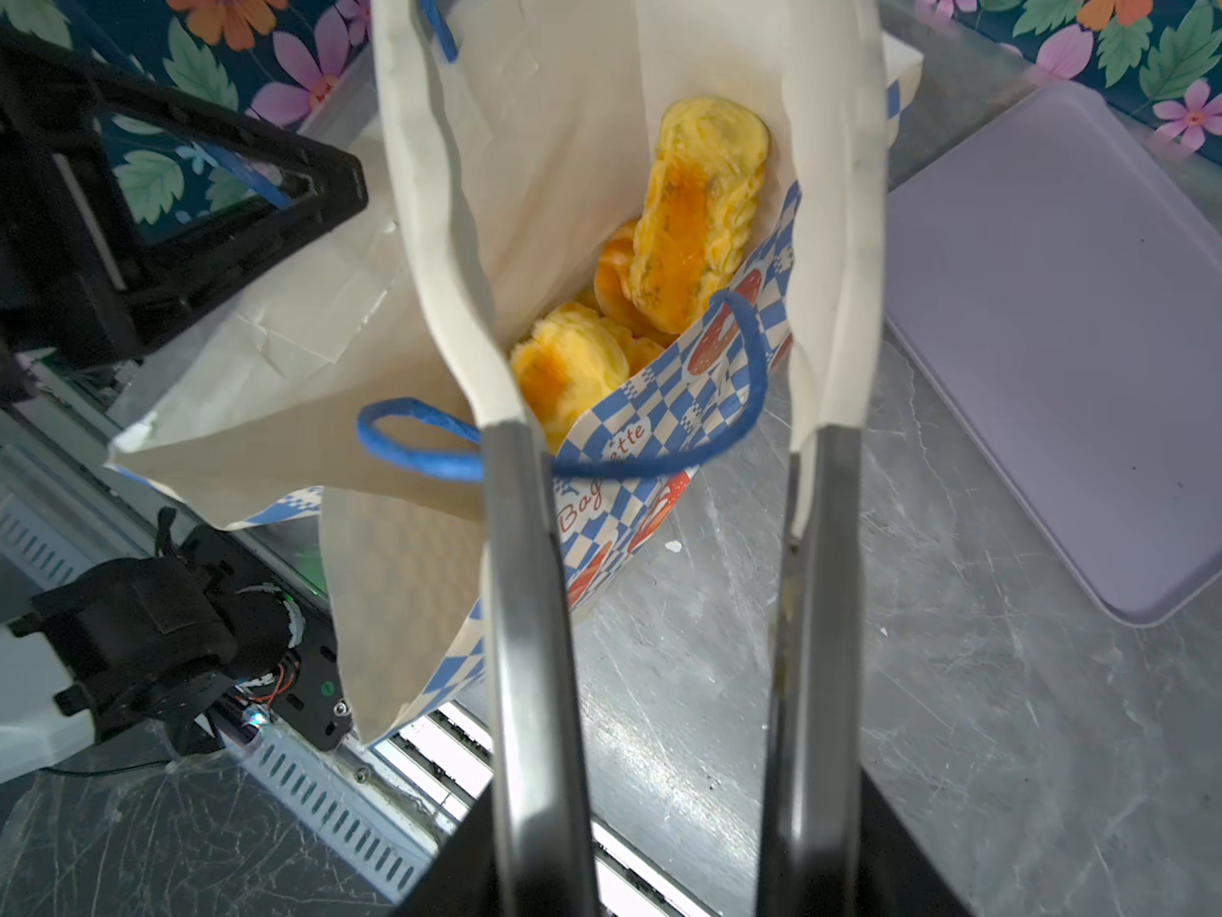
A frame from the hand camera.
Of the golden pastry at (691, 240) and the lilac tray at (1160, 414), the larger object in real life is the lilac tray.
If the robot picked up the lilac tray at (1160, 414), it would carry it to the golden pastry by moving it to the left in the frame.
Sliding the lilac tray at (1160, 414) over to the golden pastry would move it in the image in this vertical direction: up.
